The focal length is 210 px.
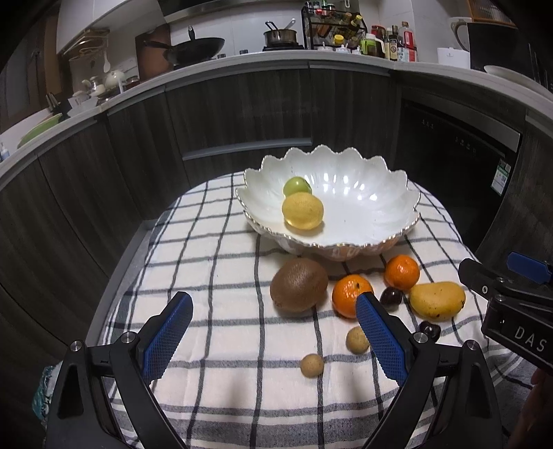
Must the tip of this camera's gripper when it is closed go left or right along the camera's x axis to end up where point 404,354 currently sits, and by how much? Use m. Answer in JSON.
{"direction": "right", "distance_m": 0.048}

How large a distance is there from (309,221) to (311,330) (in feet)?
0.477

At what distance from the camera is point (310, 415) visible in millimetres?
138

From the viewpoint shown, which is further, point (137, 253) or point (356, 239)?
point (137, 253)

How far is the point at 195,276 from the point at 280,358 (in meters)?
0.161

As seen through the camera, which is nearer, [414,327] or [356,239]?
[414,327]

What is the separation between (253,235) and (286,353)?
190mm

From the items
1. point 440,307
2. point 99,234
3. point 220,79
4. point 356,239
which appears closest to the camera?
point 440,307

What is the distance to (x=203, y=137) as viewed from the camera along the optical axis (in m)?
0.816

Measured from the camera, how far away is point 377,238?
11.34 inches

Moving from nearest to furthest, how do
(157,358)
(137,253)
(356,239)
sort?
(157,358) < (356,239) < (137,253)

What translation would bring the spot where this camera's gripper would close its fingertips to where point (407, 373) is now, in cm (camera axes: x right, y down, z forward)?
(4.7, 1.3, -7.9)

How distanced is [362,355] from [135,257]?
118.7cm

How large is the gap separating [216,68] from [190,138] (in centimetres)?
33.0

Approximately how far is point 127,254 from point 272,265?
102.4cm

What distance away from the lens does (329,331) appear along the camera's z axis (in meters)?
0.206

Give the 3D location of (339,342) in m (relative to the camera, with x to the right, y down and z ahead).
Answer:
(0.068, 0.112, 0.194)

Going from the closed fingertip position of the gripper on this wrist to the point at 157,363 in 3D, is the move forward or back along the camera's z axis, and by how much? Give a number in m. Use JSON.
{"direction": "back", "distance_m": 0.068}

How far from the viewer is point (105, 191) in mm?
765

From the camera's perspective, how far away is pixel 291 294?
8.03 inches

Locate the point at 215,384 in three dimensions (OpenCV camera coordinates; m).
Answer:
(-0.058, 0.148, 0.166)

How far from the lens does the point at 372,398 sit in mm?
140

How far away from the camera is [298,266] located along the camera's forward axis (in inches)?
8.59

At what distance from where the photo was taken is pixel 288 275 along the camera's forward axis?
0.213 metres

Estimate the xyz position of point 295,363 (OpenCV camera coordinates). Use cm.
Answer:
(2.1, 12.7, 18.2)

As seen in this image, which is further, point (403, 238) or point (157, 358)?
point (403, 238)

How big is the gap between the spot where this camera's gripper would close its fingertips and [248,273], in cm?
15.0
